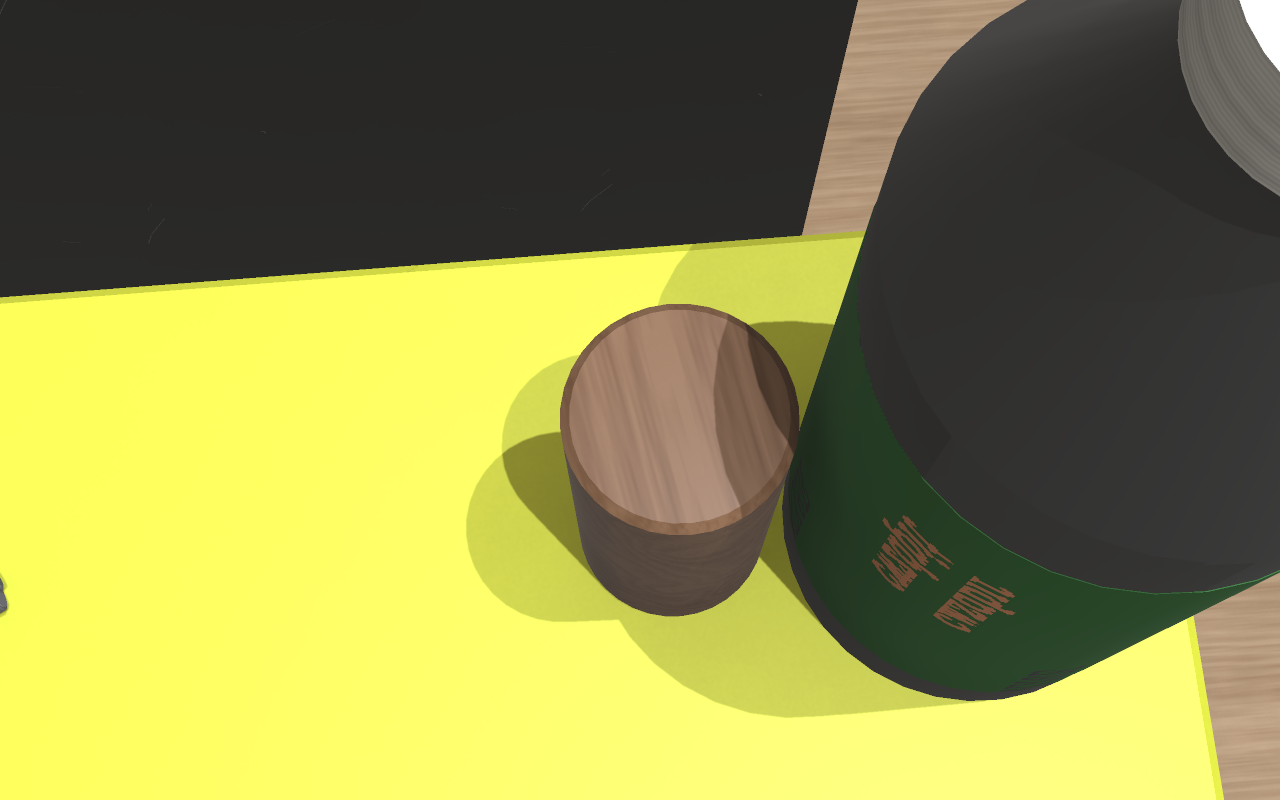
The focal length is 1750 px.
**Question:** need distance the surface at (601, 658) to the cylinder seen at (677, 454)
I need it in cm.
**Answer:** 7.9

**Question:** need distance the surface at (888, 241) to the surface at (1051, 299)
I need it in cm.
**Answer:** 2.4

**Question:** need distance the surface at (7, 248) to the surface at (1022, 416)
I need it in cm.
**Answer:** 77.5

**Question:** need distance the surface at (911, 48) to the surface at (1265, 354)
I need it in cm.
**Answer:** 117.4

